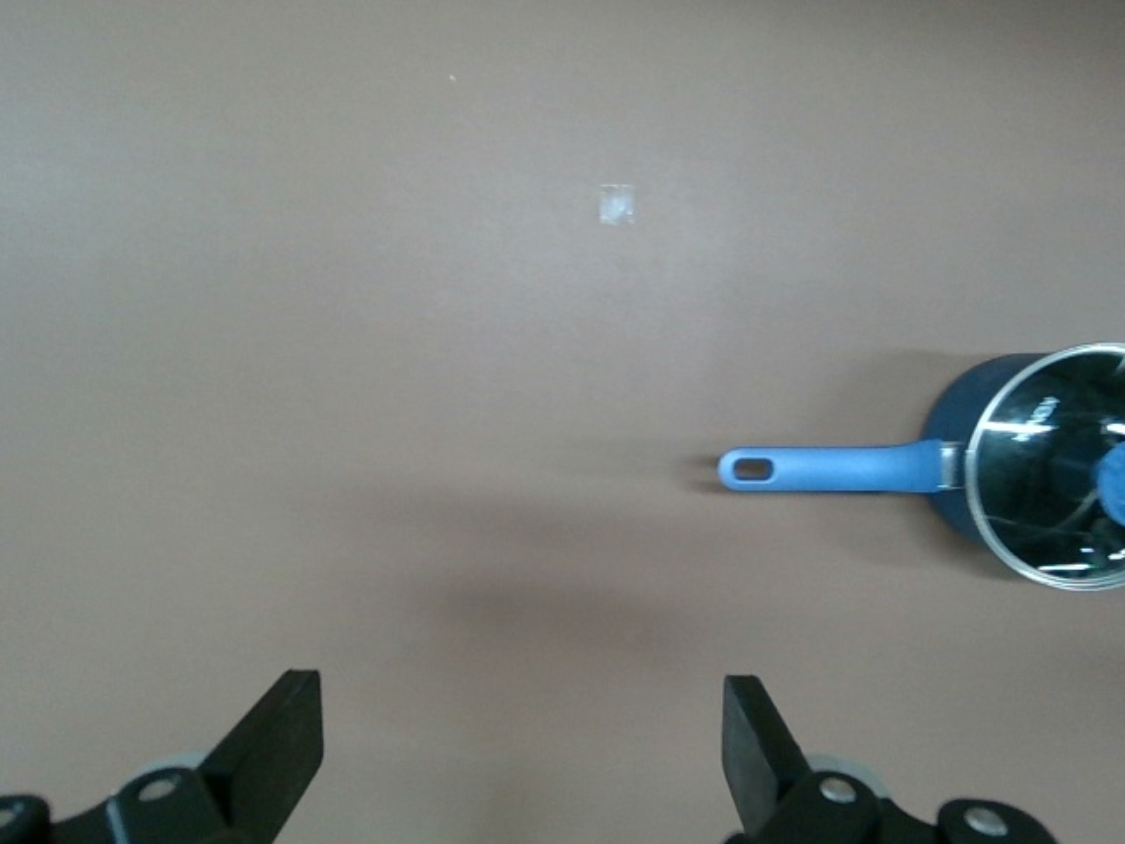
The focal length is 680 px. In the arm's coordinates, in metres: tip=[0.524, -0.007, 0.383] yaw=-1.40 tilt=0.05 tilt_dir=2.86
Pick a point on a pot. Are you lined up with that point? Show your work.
Pot: at (1016, 458)
Where the gripper would land: (567, 441)
Error right in the picture ≈ 0.314 m
Error up in the picture ≈ -0.003 m
Picture right, in the arm's axes = (cos(yaw), sin(yaw)) = (cos(-1.40), sin(-1.40)) = (0.170, -0.985)
Picture up, in the arm's axes = (-sin(yaw), cos(yaw)) = (0.985, 0.170)
Move = error right × picture right + error up × picture up = 0.314 × (0.170, -0.985) + (-0.003) × (0.985, 0.170) = (0.050, -0.310) m
New position = tip + move = (0.524, -0.007) + (0.050, -0.310) = (0.574, -0.317) m
Distance to move = √(0.050² + (-0.310)²) = 0.314 m
Lined up (within 0.02 m)? 0.314 ≥ 0.02, so no
